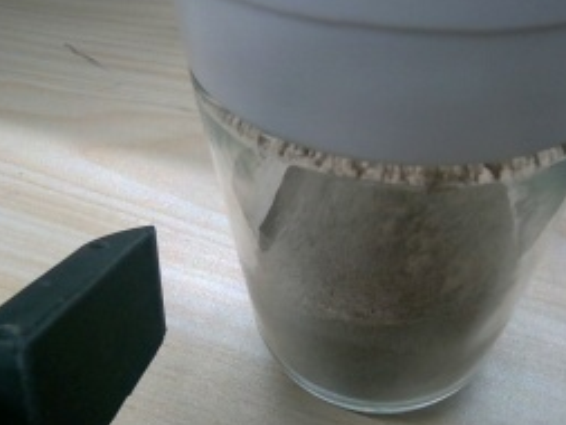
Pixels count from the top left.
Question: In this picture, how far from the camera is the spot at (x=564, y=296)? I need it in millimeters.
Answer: about 146 millimeters

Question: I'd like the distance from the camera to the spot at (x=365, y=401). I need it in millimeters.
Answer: about 120 millimeters

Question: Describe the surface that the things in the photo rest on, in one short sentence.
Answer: It is a pale surface with a wood grain pattern.

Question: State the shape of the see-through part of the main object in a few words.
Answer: Round, tapering towards the bottom

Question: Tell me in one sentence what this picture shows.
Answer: A clear glass jar with a white lid, holding a beige-grey powder, stands on a light wood-grain surface, with a dark gripper finger at the lower left.

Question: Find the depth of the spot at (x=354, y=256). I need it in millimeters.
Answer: about 76 millimeters

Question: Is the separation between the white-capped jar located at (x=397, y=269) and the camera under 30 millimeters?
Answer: no

